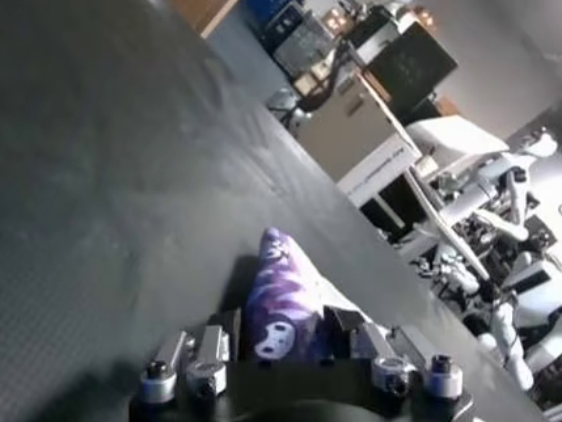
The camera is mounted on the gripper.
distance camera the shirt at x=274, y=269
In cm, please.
24
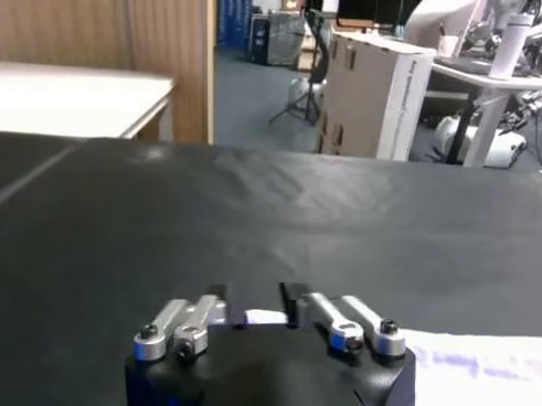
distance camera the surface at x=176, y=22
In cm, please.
99
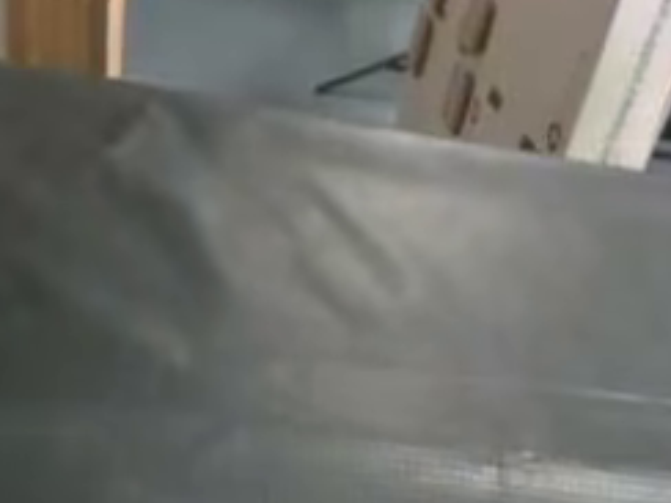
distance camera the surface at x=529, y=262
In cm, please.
36
